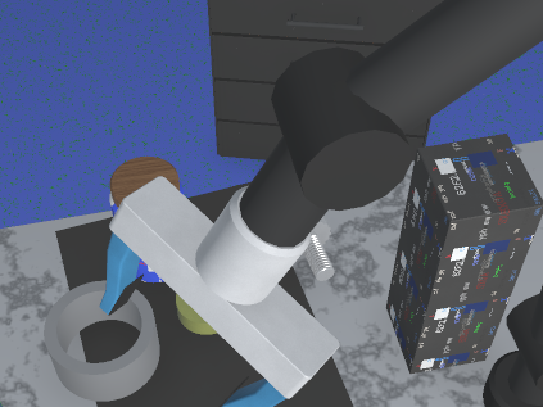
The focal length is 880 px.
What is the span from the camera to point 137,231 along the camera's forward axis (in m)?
0.517

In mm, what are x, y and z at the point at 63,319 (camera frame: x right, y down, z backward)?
(-188, 104, -781)

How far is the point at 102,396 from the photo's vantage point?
76.2 centimetres

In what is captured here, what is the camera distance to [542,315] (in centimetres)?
65.5

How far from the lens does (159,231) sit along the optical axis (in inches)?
20.17

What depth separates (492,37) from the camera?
40.2 centimetres

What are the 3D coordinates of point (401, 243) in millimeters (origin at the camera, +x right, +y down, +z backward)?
(110, 34, -757)

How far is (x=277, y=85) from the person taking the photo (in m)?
0.444

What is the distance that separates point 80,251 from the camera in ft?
2.888

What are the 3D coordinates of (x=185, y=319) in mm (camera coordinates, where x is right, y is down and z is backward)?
(-80, 107, -809)

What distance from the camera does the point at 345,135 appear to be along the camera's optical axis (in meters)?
0.401

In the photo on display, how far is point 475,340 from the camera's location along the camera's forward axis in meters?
0.771
